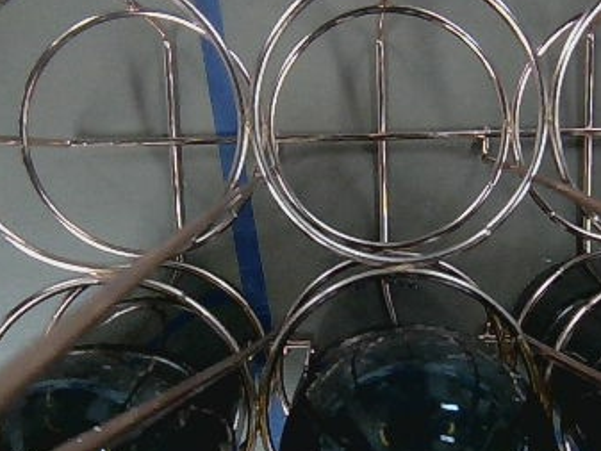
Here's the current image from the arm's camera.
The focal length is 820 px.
quick q: the surface at (512, 179) under 0.24 meters from the cam? Return JSON. -> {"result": false}
I'd like to know how much farther the surface at (471, 113) is than the surface at (512, 444) from where the camera is. Measure in metres. No need to be exact. Return JSON. -> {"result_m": 0.17}
Camera distance of the surface at (312, 75)? Measure in metres. No need to be exact. Return JSON. -> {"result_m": 0.35}
What distance separates the surface at (500, 173) from the camera? Measure in metres. No need to be exact. Return JSON. -> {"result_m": 0.34}
How far is the surface at (156, 57) from where the picture was taken? Measure in metres. No need to be exact. Return JSON. -> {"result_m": 0.36}
Give the depth of the surface at (175, 163) relative to the camera. Measure in metres. No need to be exact. Return JSON. -> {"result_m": 0.35}
Distance, the surface at (512, 444) to the surface at (175, 163)? Measure in metres. No need to be exact. Return JSON. -> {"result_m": 0.22}
How far does the surface at (312, 75) sit from the surface at (471, 113)? Measure in metres. No need to be exact. Return JSON. -> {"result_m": 0.07}
